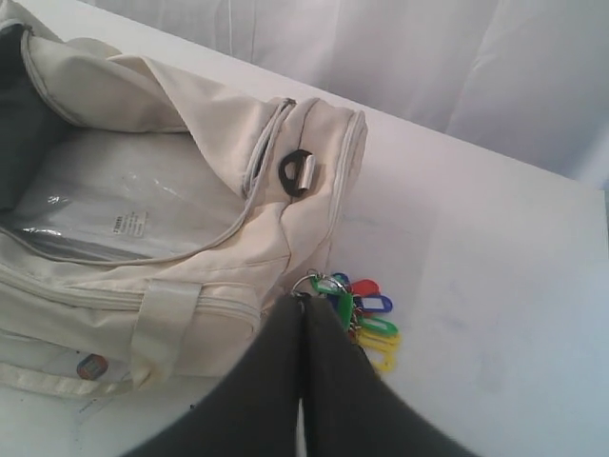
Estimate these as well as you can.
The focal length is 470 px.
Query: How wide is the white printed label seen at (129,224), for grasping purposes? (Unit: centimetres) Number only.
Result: 3
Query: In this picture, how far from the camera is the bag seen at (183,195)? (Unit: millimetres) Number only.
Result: 521
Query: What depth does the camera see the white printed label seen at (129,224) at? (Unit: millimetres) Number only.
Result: 476
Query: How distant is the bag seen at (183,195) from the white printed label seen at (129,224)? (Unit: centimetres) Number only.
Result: 7
